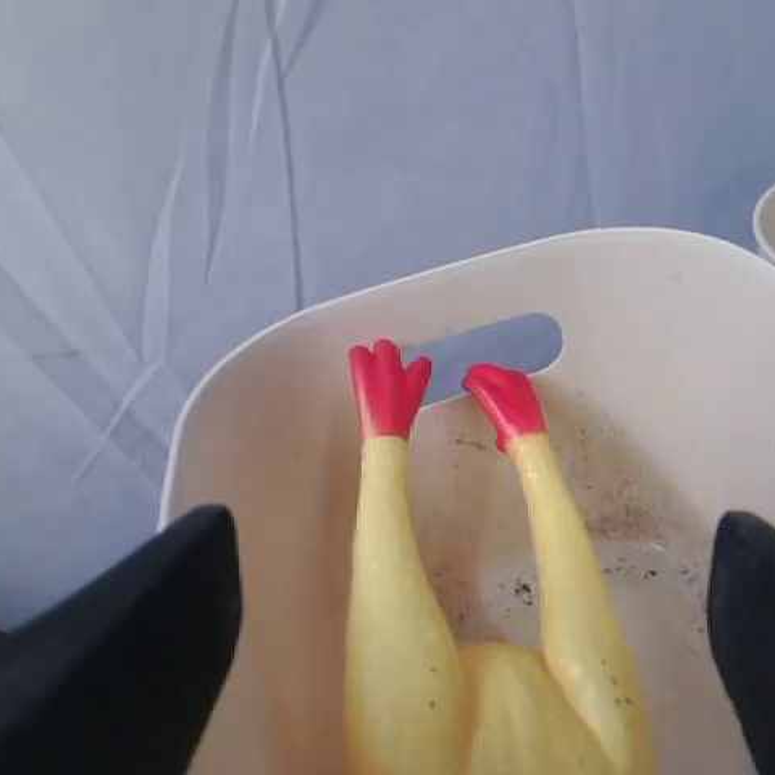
From the tips of the fingers, how far forward along the approach axis is the yellow rubber chicken at (436, 706)?
a) 0.056 m b) 0.110 m
a
To grab the yellow rubber chicken at (436, 706), do I steer left or right?
a) right b) left
b
gripper cam: up or down to line up with the yellow rubber chicken at (436, 706)?
a) down b) up
a
